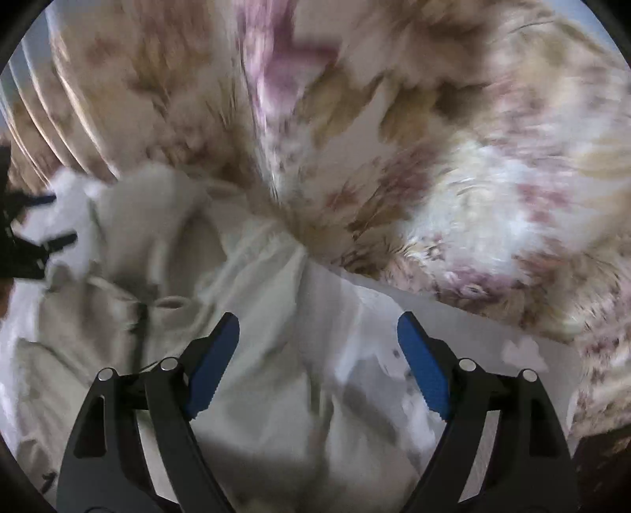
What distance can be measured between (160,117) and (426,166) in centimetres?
30.6

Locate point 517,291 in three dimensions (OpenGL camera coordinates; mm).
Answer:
(210, -41, -186)

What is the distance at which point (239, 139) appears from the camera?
28.1cm

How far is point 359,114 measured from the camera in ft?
0.508

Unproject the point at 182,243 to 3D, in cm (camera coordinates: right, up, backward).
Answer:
(-10.6, 0.7, -17.4)

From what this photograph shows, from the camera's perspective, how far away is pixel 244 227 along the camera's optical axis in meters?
0.199

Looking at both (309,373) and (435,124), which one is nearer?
(309,373)

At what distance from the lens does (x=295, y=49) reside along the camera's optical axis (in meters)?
0.105

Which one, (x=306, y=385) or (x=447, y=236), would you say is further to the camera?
(x=447, y=236)

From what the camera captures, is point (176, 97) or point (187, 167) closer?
point (176, 97)

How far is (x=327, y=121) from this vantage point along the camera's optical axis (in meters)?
0.154

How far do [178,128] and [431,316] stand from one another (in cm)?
33.7

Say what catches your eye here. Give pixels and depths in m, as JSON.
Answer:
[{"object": "pale hooded jacket", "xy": [252, 300], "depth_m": 0.180}]

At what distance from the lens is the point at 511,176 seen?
0.147 metres

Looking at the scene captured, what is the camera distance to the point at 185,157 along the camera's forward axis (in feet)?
0.905

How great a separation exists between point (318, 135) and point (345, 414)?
19.8cm

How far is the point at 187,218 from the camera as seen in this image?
6.92 inches

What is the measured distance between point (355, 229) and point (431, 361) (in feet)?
0.803
